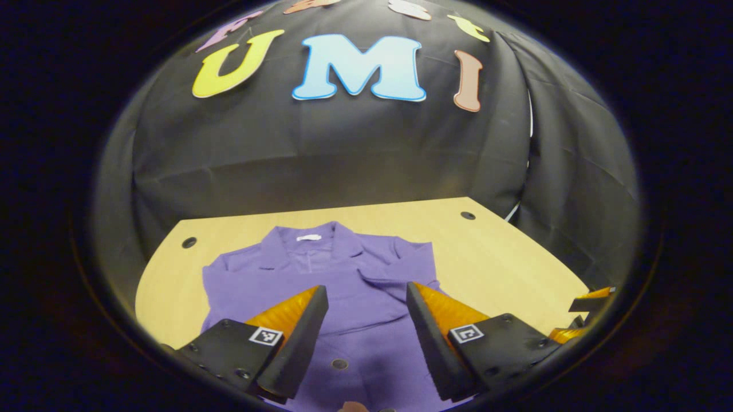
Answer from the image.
Q1. What's the depth to the wooden table at 504,257, in meters? Roughly is fine.
A1. about 0.34 metres

Q2. Estimate the true distance between point 409,293 and the wooden table at 504,257. (in meters) Roughly is fine.
A2. about 0.38 metres

Q3. Is point 298,159 less than 1 metre out from the lens?
A3. yes

Q4. In this picture, how far from the camera is point 409,293, in meters? Roughly is fine.
A4. about 0.13 metres

Q5. Let me check the distance from point 345,177 to point 231,130. (in meters) Roughly is fine.
A5. about 0.42 metres

Q6. which one is more distant point 446,276 or point 383,323
A6. point 446,276

Q7. How far away does point 310,142 sit from the point where this was shot, in meters? Roughly is fine.
A7. about 0.48 metres

